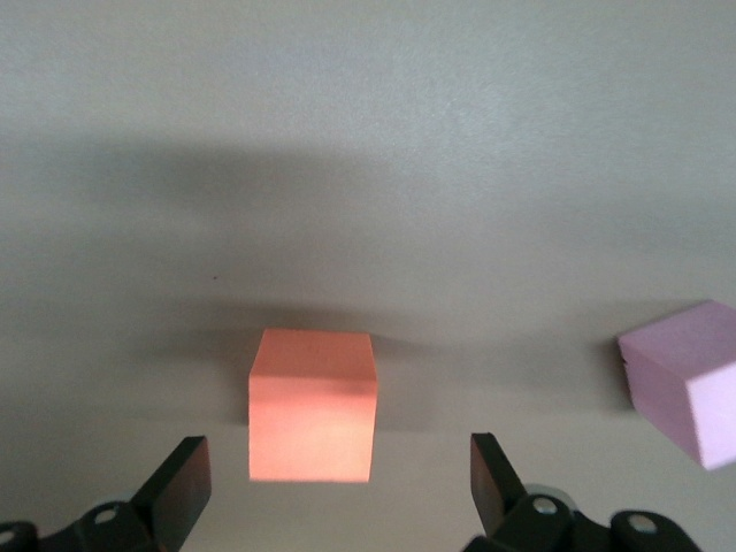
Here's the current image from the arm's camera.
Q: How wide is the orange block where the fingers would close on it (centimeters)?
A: 6.0
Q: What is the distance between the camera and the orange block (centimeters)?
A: 21.4
